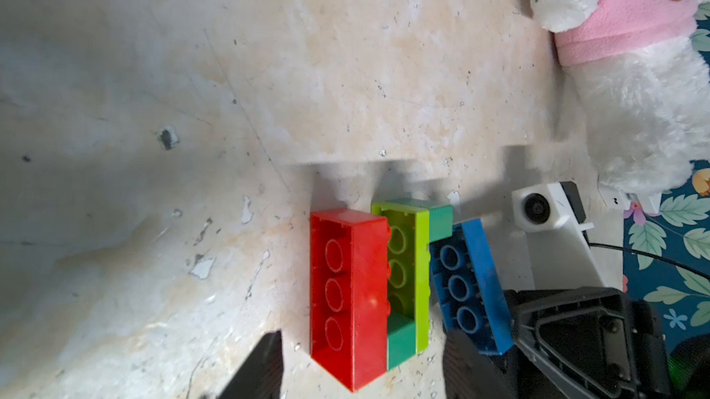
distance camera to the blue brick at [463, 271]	19.2 centimeters
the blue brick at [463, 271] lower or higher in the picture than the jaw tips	Higher
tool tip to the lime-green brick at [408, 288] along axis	5.8 centimeters
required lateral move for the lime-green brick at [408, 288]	Right
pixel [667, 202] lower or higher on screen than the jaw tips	Higher
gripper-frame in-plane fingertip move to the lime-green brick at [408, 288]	1.9 centimeters to the right, then 4.1 centimeters down
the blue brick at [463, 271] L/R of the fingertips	Right
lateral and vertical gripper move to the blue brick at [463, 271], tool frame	5.3 centimeters to the right, then 5.4 centimeters down
